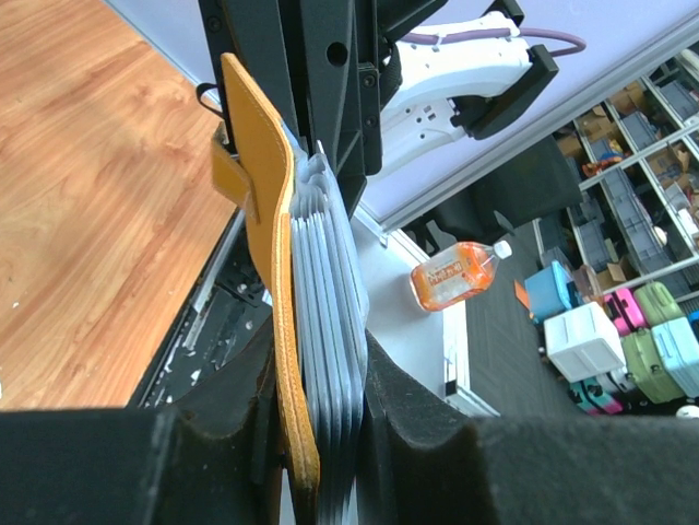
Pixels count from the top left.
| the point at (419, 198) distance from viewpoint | 953 millimetres |
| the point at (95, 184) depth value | 541 millimetres |
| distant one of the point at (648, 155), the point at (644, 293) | The point at (648, 155) |
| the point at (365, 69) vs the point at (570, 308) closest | The point at (365, 69) |
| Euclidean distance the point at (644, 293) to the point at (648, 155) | 1551 millimetres |
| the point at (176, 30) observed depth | 771 millimetres |
